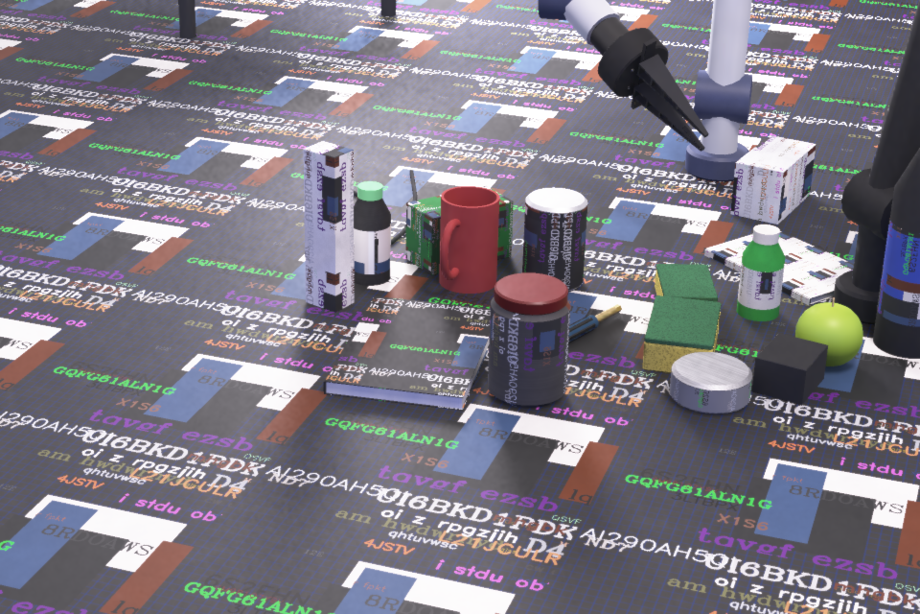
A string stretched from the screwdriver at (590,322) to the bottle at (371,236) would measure 0.9 ft.
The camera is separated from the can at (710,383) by 5.9 ft.
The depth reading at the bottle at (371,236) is 6.7 ft.
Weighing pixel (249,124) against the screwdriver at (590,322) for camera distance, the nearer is the screwdriver at (590,322).
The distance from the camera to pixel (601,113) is 8.8 ft.
